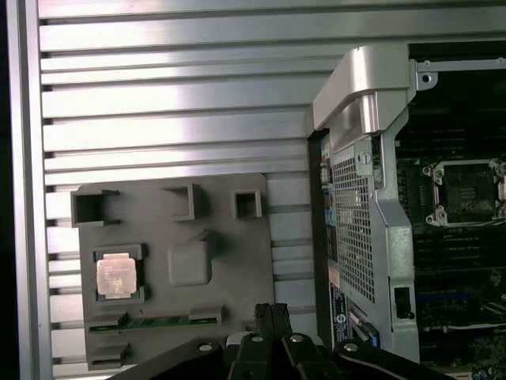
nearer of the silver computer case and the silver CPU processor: the silver computer case
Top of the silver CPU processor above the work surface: 2 cm
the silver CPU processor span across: 4 cm
